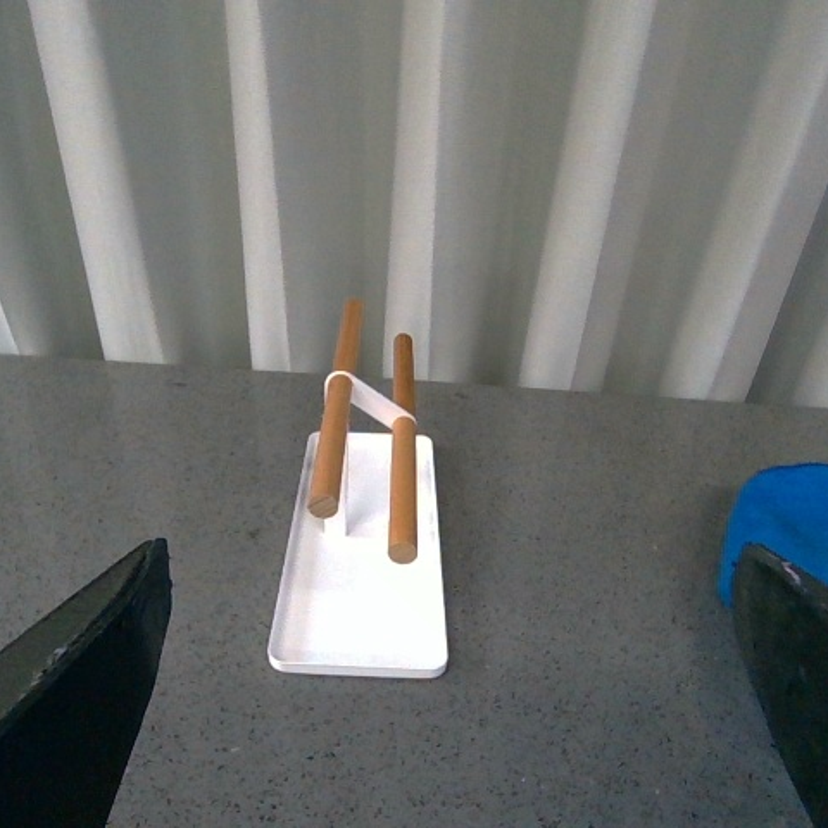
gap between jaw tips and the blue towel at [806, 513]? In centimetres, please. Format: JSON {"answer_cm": 43.4}
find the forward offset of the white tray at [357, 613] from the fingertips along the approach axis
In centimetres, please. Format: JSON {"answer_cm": 24.6}
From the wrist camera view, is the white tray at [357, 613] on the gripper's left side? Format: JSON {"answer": true}
